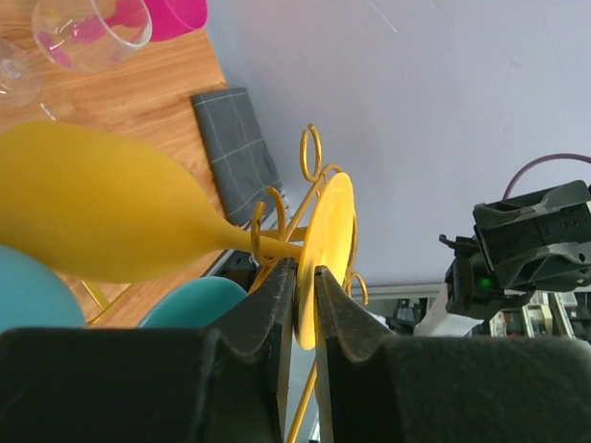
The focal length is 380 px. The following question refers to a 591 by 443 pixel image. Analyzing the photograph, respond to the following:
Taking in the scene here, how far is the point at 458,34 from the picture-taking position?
612 millimetres

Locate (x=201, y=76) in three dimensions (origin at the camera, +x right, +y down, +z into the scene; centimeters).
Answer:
(-16.9, -26.0, 67.5)

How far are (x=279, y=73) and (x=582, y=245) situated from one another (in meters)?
0.609

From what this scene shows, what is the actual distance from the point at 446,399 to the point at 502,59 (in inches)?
28.40

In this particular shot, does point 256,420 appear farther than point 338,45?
No

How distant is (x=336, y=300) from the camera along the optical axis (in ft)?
0.329

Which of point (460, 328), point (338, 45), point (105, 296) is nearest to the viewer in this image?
point (105, 296)

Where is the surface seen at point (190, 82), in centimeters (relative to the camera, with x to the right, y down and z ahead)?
(-18.0, -23.9, 64.5)

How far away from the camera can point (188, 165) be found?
2.024ft

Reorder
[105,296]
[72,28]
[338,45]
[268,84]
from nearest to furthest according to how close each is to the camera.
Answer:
1. [72,28]
2. [105,296]
3. [338,45]
4. [268,84]

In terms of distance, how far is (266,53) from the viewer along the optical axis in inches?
29.17

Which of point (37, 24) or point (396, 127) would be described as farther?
point (396, 127)

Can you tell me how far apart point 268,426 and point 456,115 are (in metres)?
0.709

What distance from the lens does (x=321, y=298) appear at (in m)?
0.105

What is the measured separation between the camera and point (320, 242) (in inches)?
5.88

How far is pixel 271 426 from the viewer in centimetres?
8.1

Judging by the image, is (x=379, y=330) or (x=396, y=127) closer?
(x=379, y=330)

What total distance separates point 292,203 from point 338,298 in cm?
79.6

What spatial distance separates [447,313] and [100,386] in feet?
1.775

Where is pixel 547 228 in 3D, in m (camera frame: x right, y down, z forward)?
(0.228, 0.006, 0.331)

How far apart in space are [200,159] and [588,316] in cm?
538.5

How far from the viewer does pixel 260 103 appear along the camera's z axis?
0.797m

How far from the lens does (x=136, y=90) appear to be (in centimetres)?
53.9
